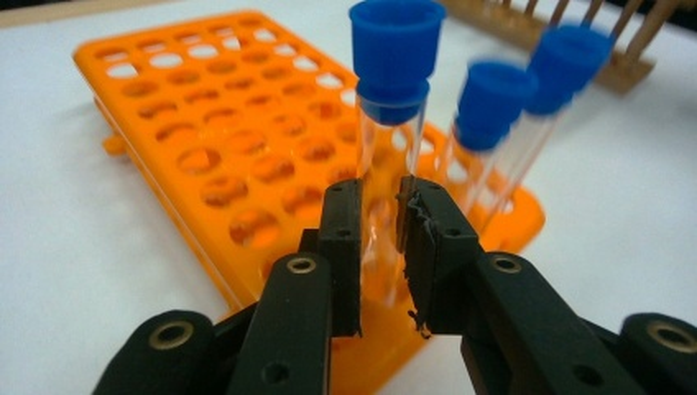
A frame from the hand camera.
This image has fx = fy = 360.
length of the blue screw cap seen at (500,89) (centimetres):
2.2
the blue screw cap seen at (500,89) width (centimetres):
1.4
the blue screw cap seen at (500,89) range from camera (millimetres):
79
